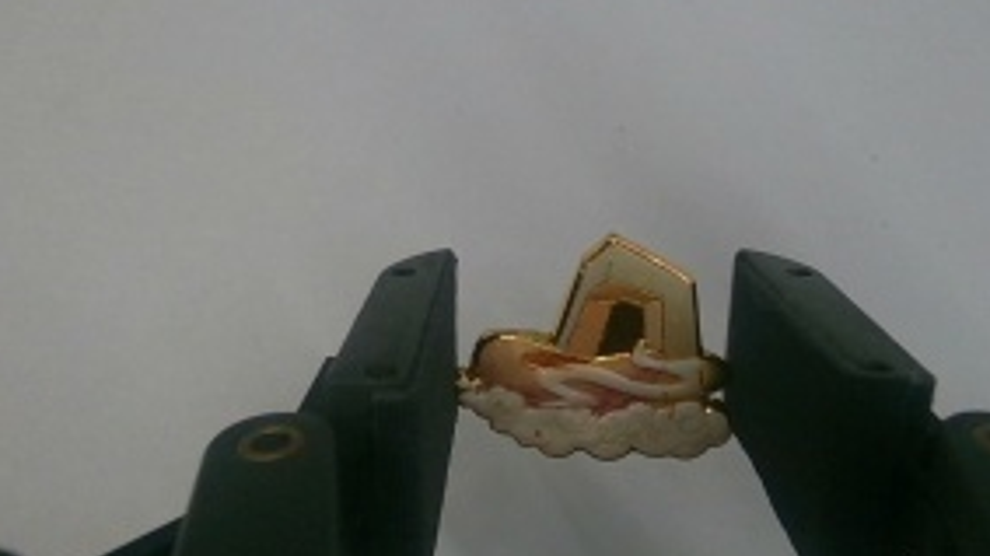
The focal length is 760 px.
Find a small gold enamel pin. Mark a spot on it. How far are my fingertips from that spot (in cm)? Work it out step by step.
Where the fingertips would meet: pixel (573, 306), depth: about 11.2 cm
Small gold enamel pin: pixel (599, 389), depth: about 8.5 cm
Ahead = object depth - fingertip depth = 8.5 - 11.2 = -2.7 cm
Right of the fingertips: about 0.1 cm
Down from the fingertips: about 0.8 cm
Distance = sqrt(ahead^2 + right^2 + down^2) = sqrt((-2.7)^2 + 0.1^2 + 0.8^2) = 2.8 cm
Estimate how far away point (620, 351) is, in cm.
8.6
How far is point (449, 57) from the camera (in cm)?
17.5
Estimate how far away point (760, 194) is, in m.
0.168
